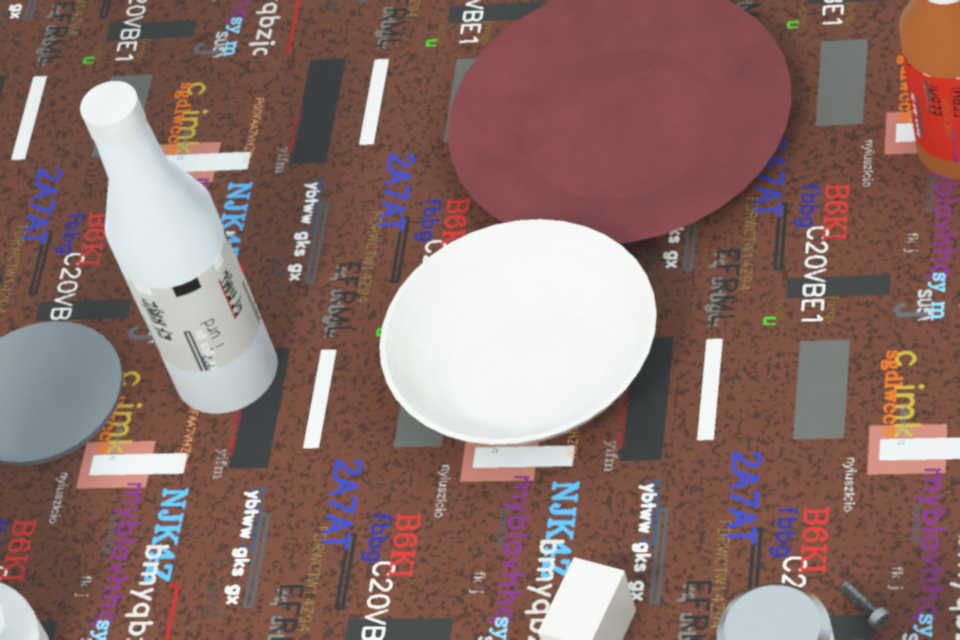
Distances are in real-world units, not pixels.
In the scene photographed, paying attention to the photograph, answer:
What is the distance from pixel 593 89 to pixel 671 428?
254 mm

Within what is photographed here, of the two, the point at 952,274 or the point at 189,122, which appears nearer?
the point at 952,274

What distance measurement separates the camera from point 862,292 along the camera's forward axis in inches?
68.62

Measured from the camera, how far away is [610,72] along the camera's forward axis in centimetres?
187.6

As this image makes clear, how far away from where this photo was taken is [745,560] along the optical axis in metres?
1.651

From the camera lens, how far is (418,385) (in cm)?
174.2

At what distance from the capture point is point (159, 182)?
165.6cm

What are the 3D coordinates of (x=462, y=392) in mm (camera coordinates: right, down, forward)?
(-10, 40, 1751)

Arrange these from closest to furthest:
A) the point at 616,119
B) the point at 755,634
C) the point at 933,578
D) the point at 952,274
1. the point at 755,634
2. the point at 933,578
3. the point at 952,274
4. the point at 616,119

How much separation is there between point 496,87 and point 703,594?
1.248ft

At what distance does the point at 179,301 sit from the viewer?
5.587 feet

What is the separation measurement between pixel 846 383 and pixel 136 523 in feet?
1.304

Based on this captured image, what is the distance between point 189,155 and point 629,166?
27.5 centimetres

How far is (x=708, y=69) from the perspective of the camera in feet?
6.102

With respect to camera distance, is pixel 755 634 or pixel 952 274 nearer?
pixel 755 634

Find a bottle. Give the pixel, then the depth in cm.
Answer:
[178,261], 168.0 cm

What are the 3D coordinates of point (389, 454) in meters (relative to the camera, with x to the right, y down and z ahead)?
(-0.050, 0.074, 1.740)

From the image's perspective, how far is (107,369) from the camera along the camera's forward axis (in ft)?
5.950

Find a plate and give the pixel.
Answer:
[620, 114]
